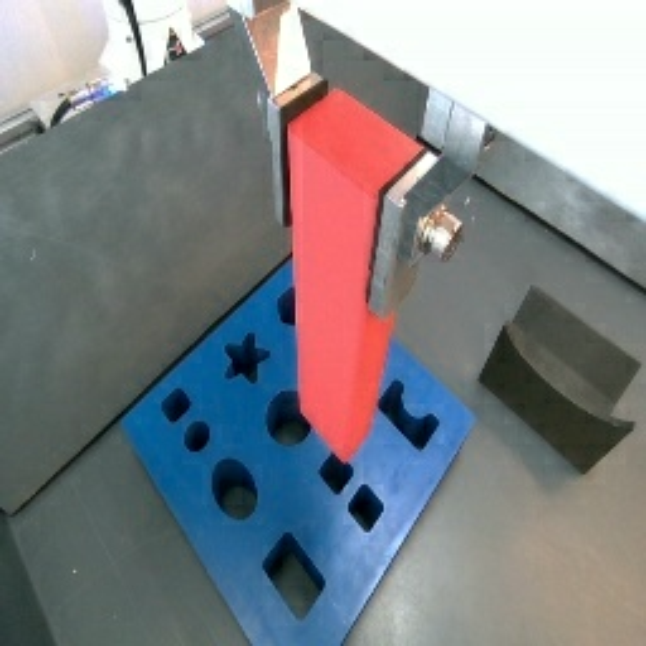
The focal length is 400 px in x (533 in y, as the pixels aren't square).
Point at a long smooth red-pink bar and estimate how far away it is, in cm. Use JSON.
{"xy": [341, 152], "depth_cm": 12.2}
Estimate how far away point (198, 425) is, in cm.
35.5
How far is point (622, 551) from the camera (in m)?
0.351
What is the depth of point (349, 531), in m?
0.309
